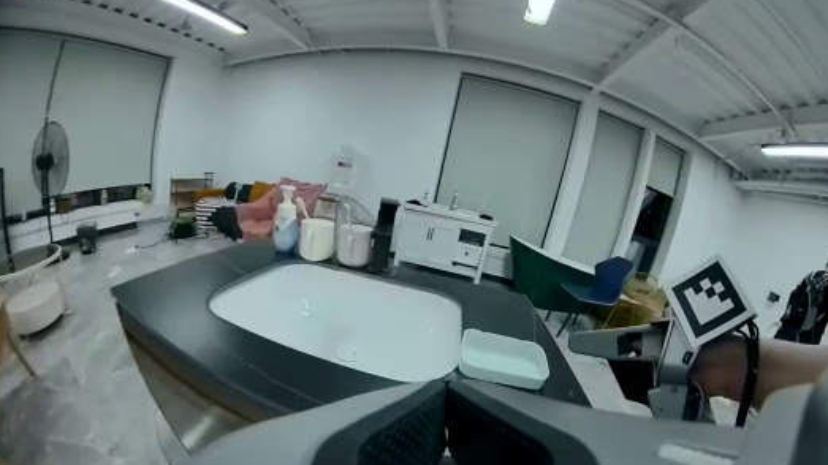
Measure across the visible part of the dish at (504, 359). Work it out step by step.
Actual size ≈ 12.8 cm
Edge pixels: (460, 351), (549, 370)
Size in the image = √((549 − 460)² + (370 − 351)²) = 91 px
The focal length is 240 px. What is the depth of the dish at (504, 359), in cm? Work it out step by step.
Distance from the camera = focal length × actual size / size in the image = 240 × 12.8 / 91 = 33.8 cm
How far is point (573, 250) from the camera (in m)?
3.127
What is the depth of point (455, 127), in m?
2.852
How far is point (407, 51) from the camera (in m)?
2.501
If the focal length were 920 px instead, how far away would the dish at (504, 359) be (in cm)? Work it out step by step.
Distance from the camera = focal length × actual size / size in the image = 920 × 12.8 / 91 = 129.4 cm
